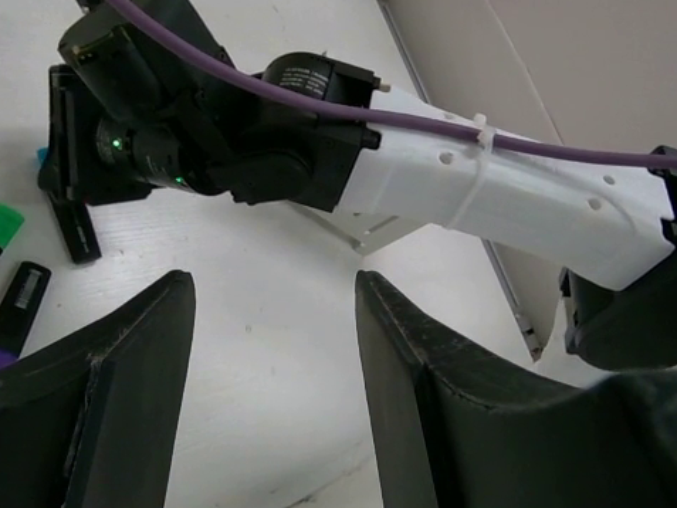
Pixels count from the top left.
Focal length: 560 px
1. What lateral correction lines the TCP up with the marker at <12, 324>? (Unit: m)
left: 0.196 metres
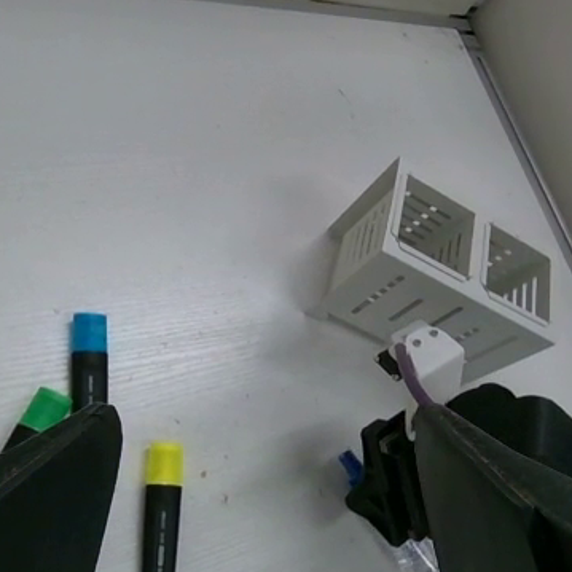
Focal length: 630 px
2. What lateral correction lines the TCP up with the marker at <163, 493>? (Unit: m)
left: 0.086 metres
